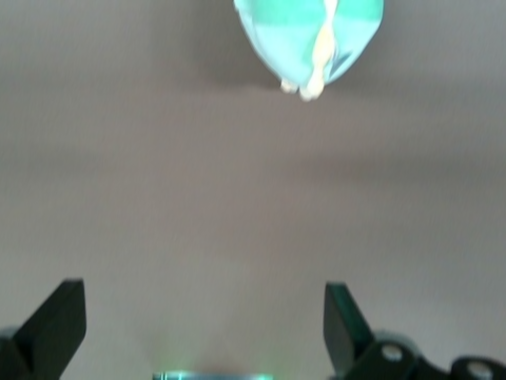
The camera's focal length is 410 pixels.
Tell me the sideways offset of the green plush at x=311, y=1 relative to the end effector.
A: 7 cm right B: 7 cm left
A
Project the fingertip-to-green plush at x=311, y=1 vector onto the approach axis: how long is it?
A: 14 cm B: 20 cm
A
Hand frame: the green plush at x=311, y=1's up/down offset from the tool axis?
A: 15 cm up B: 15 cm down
A
